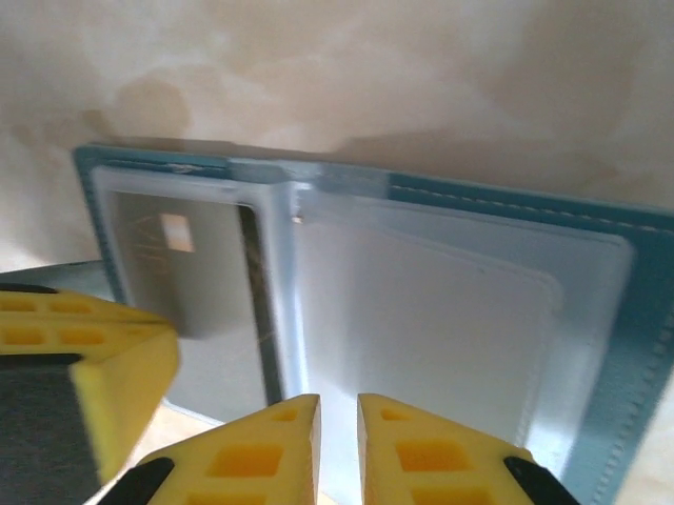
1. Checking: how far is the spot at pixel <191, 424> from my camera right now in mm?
approx. 176mm
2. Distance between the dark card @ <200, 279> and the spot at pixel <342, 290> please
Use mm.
approx. 43mm
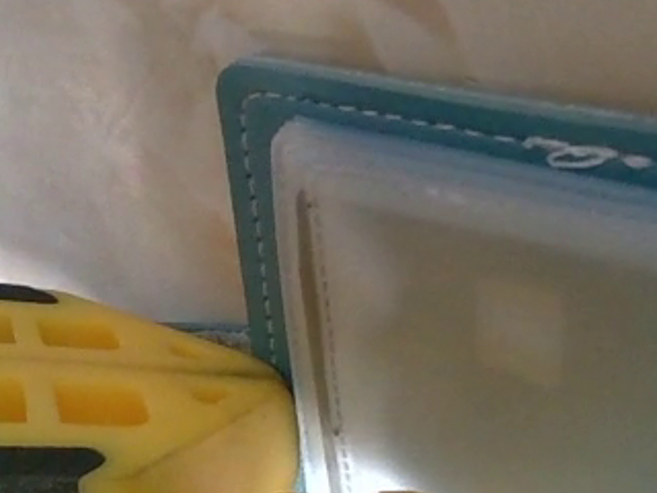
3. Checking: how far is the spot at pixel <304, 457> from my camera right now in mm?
approx. 111mm
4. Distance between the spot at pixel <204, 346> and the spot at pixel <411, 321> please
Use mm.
approx. 38mm
